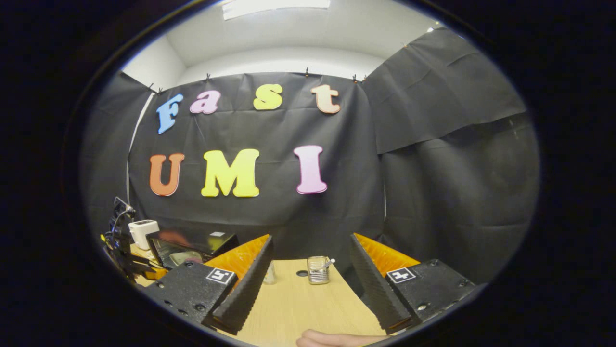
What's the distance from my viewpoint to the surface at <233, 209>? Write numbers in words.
Seventy-seven centimetres
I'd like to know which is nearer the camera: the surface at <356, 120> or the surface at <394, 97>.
The surface at <394, 97>
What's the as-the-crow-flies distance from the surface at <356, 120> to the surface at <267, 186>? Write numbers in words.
Seventy-five centimetres
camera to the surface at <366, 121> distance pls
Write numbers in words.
Ninety-seven centimetres
